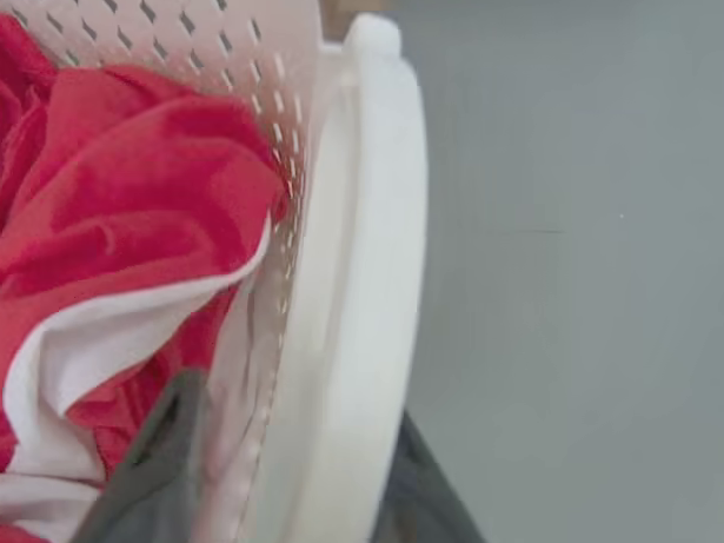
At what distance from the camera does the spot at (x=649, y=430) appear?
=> around 20.1 cm
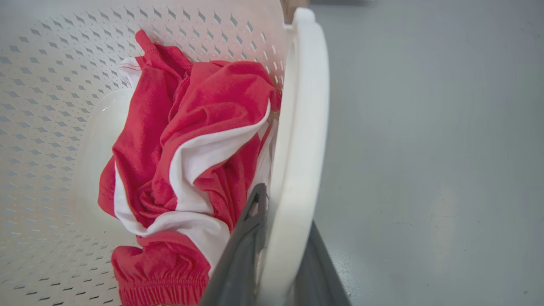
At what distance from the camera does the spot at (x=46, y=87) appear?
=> around 18.5 cm
